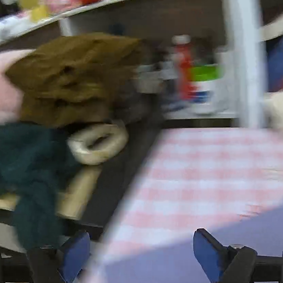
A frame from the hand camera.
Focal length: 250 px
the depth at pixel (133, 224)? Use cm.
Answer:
The distance between the lens and pixel (133, 224) is 32.3 cm.
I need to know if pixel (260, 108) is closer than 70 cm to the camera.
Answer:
yep
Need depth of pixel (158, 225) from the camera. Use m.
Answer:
Pixel (158, 225) lies at roughly 0.313 m from the camera.
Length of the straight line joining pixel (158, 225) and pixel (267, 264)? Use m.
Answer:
The distance separating pixel (158, 225) and pixel (267, 264) is roughly 0.245 m.
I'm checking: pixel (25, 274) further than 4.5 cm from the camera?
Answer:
yep
